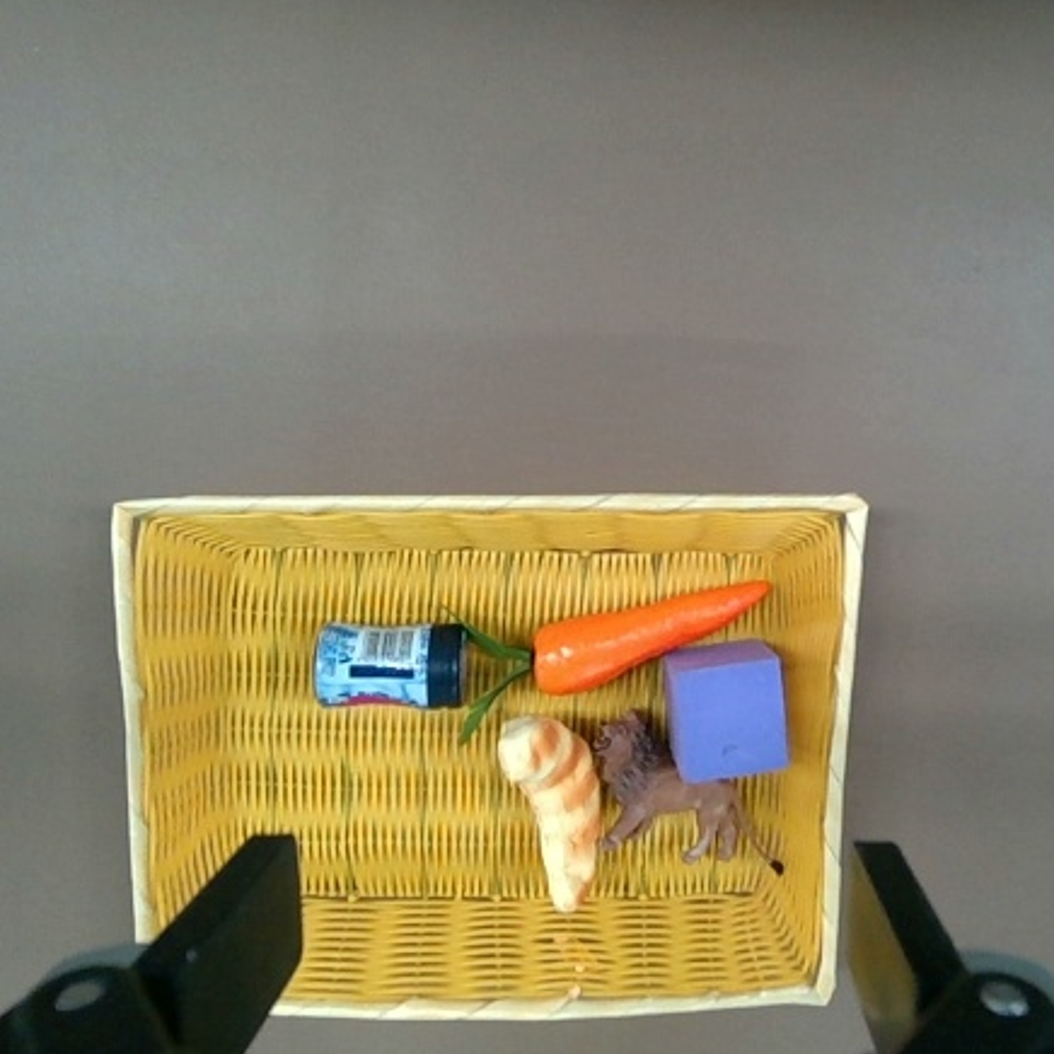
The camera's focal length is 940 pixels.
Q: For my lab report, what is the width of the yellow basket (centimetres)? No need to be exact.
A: 38 centimetres.
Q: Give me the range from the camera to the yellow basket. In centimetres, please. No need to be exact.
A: 56 centimetres.
